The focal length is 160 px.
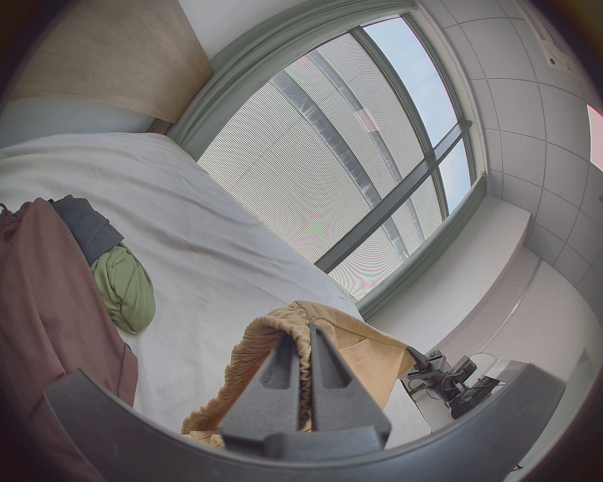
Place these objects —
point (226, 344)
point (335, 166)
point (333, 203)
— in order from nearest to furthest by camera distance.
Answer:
point (226, 344)
point (335, 166)
point (333, 203)

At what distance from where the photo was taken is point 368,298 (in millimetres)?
1703

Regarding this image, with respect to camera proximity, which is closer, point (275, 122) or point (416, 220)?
point (275, 122)

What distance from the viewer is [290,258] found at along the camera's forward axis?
0.999 metres

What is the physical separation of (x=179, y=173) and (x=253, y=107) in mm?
690

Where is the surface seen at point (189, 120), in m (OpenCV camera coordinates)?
(-0.648, -0.705, 0.687)

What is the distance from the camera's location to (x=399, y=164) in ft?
4.312

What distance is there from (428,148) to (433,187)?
1.406ft

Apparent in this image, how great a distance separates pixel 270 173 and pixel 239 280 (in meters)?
0.881

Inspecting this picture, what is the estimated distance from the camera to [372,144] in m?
1.170

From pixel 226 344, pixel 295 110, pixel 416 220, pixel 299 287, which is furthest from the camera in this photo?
pixel 416 220

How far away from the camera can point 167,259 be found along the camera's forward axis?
285 mm

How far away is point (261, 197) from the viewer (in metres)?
1.154

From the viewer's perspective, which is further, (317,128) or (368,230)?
(368,230)

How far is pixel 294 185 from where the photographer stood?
118.3 centimetres

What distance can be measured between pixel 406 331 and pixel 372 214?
1408 mm

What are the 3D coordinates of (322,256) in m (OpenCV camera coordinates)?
(0.206, 0.145, 1.567)

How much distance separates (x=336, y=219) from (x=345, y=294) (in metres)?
0.695

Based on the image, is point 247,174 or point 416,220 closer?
point 247,174

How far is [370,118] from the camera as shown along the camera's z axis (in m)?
1.057

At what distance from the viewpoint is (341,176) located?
1.241 m

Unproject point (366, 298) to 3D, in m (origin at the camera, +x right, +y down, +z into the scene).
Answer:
(0.746, 0.650, 1.716)

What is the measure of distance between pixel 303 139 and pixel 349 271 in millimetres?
1259
